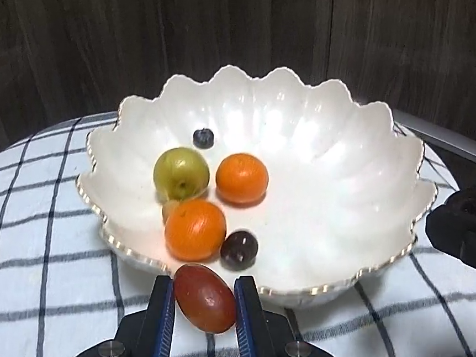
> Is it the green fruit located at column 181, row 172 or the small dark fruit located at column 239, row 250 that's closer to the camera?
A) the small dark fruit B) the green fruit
A
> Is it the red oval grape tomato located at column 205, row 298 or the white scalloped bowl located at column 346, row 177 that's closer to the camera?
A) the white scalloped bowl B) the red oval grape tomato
B
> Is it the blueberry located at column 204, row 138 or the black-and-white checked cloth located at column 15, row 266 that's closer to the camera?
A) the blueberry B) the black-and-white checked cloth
B
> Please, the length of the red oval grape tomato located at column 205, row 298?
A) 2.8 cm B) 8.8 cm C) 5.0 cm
A
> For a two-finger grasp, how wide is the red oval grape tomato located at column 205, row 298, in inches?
0.7 in
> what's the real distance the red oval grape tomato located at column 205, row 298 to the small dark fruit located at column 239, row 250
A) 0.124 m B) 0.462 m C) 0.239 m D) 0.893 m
A
